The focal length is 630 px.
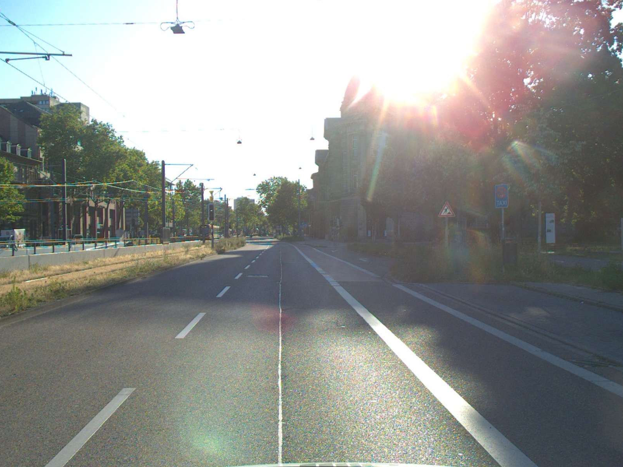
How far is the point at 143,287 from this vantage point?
1751 centimetres

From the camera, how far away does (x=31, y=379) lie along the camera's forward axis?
6548mm

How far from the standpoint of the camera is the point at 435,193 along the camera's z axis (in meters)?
33.0

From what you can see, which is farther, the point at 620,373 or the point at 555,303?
the point at 555,303

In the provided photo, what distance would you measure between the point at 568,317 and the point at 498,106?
100 feet

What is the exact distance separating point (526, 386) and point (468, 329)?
373 centimetres

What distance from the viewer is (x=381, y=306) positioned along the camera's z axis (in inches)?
519

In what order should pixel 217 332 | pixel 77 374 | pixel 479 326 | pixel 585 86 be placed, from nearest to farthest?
pixel 77 374 < pixel 217 332 < pixel 479 326 < pixel 585 86

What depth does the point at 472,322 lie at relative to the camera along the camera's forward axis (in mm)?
10934

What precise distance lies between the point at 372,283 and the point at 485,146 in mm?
31785

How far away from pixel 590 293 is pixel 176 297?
934 centimetres

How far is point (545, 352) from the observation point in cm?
826

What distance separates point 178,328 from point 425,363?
14.5 ft

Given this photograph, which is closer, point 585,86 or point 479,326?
point 479,326

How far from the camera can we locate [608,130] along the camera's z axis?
42.4 m

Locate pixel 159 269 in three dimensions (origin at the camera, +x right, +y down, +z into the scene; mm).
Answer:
(-5645, 1285, 23354)

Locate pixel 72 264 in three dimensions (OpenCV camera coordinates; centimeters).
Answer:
(-986, 124, 2603)

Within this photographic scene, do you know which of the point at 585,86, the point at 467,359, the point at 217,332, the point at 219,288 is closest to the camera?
the point at 467,359

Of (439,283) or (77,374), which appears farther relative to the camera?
(439,283)

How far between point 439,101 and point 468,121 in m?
7.39

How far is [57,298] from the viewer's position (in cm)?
1325

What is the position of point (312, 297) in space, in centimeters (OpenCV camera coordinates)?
(2, 145, 1487)

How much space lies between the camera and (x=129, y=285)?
18.0 metres
